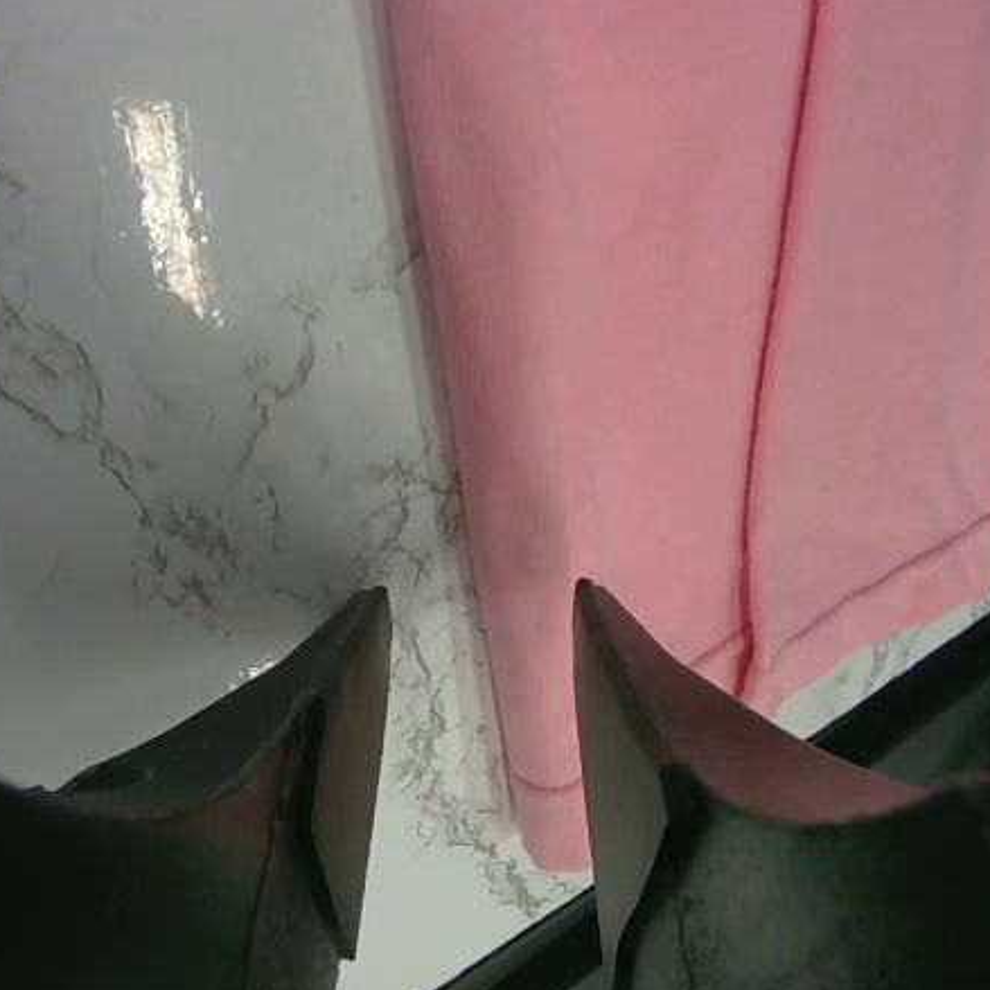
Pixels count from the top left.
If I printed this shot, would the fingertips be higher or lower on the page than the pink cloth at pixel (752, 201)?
lower
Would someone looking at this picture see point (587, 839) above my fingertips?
no
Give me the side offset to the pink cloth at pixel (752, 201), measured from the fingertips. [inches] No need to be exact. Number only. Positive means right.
2
